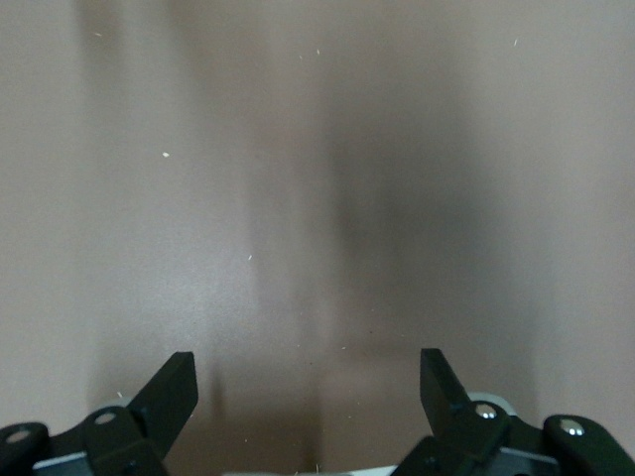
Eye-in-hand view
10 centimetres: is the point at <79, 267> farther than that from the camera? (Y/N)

Y.

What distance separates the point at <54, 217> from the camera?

28.9 centimetres, roughly.

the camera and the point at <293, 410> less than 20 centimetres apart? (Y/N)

N.

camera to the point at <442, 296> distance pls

It's about 31.3 centimetres away.

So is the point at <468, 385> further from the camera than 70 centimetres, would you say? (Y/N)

N.

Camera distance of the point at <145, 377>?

That's 29.4 centimetres.

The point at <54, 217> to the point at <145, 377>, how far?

Just about 14.0 centimetres.

